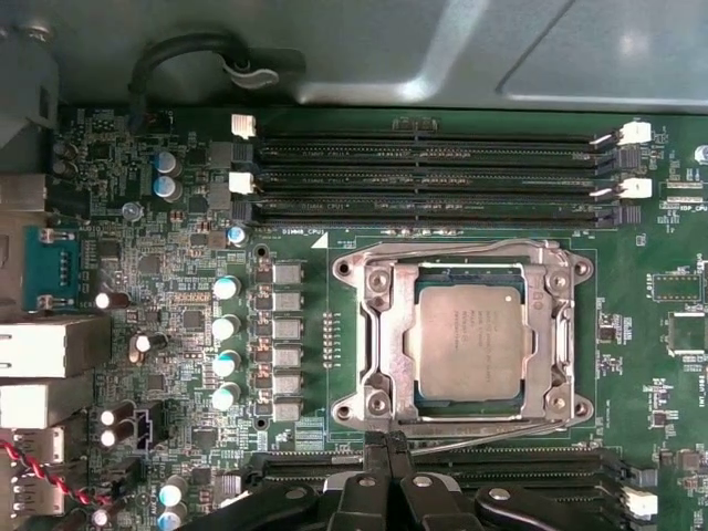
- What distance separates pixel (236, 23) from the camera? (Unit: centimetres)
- Around 12.5 cm
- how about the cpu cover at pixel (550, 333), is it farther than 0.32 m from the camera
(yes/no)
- No
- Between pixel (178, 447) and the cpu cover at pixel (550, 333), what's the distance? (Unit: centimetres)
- Around 15.0 cm
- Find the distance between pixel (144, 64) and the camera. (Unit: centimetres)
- Around 13.0 cm
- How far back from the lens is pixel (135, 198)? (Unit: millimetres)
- Around 168 mm
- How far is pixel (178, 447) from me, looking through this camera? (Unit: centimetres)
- Around 16.8 cm
